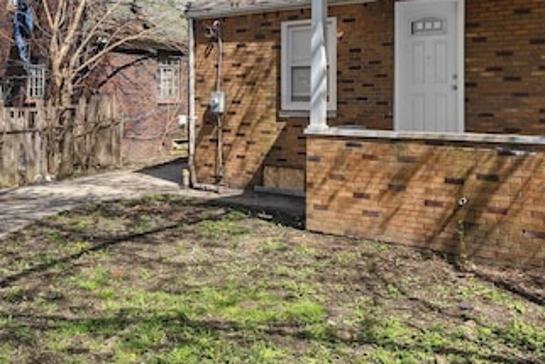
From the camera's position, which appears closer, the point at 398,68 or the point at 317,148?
the point at 317,148

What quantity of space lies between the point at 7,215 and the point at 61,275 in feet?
10.1

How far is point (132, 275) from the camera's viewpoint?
17.3 feet

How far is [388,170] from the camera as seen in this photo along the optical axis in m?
6.61

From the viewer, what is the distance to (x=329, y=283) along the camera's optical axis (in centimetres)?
522

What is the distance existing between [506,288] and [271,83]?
17.6 ft

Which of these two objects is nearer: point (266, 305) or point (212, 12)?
point (266, 305)

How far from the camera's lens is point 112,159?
13.5 metres

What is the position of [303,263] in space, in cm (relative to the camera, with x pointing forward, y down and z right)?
(582, 74, 28)

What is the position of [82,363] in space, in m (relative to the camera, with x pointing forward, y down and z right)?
(3.54, 1.04, -1.10)

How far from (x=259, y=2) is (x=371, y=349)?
681 centimetres

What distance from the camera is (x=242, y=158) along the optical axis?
33.0ft

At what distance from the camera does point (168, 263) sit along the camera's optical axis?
5699 millimetres

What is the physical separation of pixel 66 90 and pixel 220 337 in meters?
11.9

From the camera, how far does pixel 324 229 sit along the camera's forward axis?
7.04 m

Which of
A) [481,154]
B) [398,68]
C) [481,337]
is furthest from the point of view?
[398,68]

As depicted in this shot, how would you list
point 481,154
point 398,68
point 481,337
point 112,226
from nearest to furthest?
point 481,337
point 481,154
point 112,226
point 398,68

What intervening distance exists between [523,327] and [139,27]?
13.4m

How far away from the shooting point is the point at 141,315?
4.31 m

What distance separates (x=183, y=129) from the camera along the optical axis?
18752 millimetres

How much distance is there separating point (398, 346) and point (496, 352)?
1.87 feet

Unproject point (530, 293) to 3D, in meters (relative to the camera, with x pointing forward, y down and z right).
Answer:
(5.16, 0.87, 2.03)
